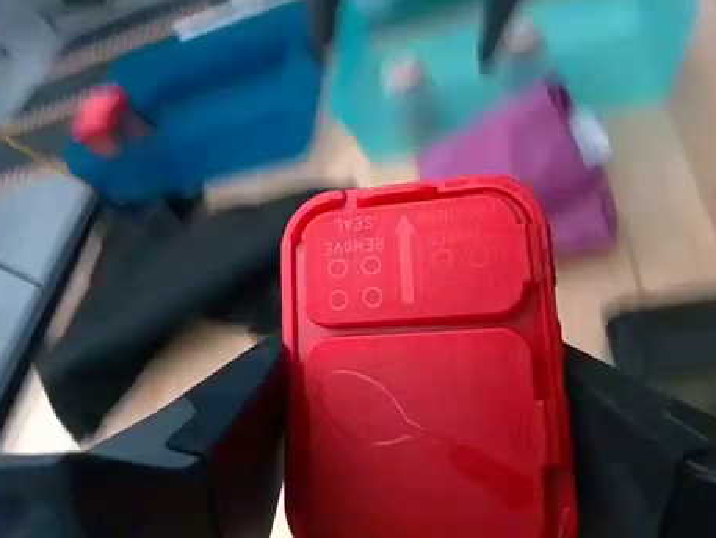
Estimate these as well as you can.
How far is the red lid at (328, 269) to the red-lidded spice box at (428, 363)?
Roughly 0.9 inches.
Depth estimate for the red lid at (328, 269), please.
Roughly 3.5 inches.
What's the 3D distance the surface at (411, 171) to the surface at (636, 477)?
Roughly 14.2 inches.
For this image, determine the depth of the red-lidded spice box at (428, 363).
Roughly 3.2 inches.
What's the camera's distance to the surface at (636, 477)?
Roughly 2.6 inches.
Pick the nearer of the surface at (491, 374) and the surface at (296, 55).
The surface at (491, 374).
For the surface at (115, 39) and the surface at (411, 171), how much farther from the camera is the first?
Roughly 112.1 inches.
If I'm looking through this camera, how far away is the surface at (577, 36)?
Roughly 16.5 inches.
